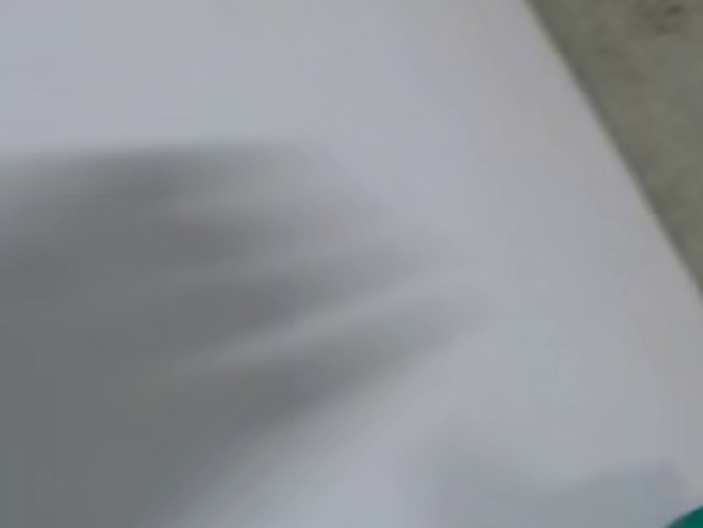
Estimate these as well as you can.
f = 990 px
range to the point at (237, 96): 0.314 metres
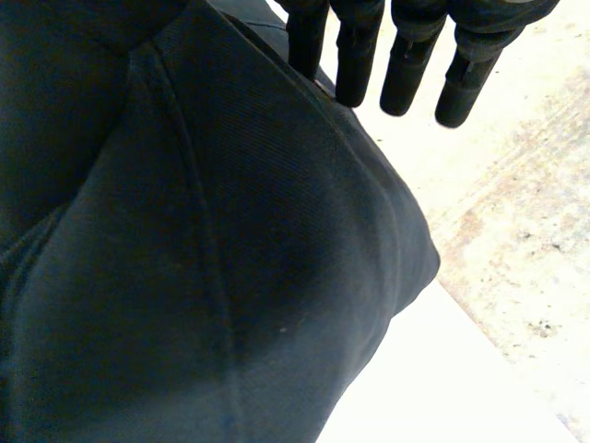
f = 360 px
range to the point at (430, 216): 0.644 metres
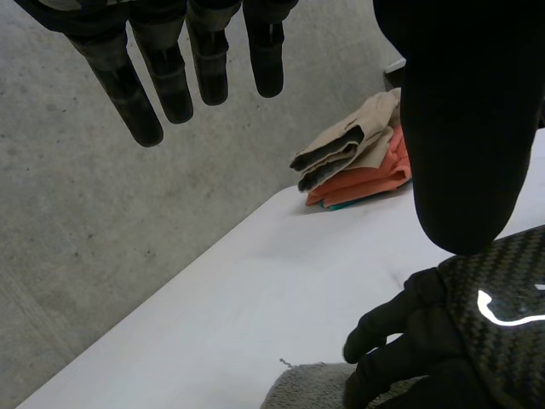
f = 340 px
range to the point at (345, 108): 1.320 metres
